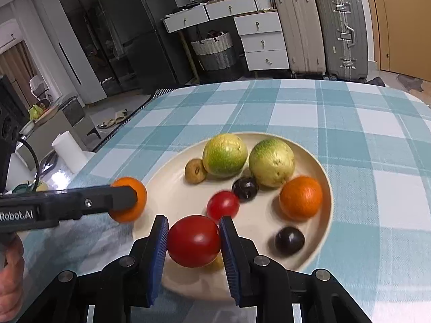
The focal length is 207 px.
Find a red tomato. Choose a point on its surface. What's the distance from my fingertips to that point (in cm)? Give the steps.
Where the fingertips would meet: at (194, 229), depth: about 12.9 cm
Red tomato: at (223, 205), depth: about 18.2 cm
Ahead = object depth - fingertip depth = 18.2 - 12.9 = 5.3 cm
Right of the fingertips: about 2.6 cm
Down from the fingertips: about -0.7 cm
Total distance = sqrt(ahead^2 + right^2 + down^2) = sqrt(5.3^2 + 2.6^2 + (-0.7)^2) = 5.9 cm
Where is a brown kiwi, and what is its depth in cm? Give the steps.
Pixel: (196, 171)
Opposite edges: (189, 160), (199, 183)
Span in pixels = sqrt((199 - 189)^2 + (183 - 160)^2) = 25 px
Physical span: about 2.8 cm
Distance from the camera = focal length * physical span / span in pixels = 207 * 2.8 / 25 = 23.2 cm
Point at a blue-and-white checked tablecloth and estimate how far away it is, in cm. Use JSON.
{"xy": [367, 128], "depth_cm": 21.5}
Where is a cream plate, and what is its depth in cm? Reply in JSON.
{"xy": [169, 175], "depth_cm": 25.7}
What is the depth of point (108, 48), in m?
2.015
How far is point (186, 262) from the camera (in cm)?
10.6
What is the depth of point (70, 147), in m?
0.550
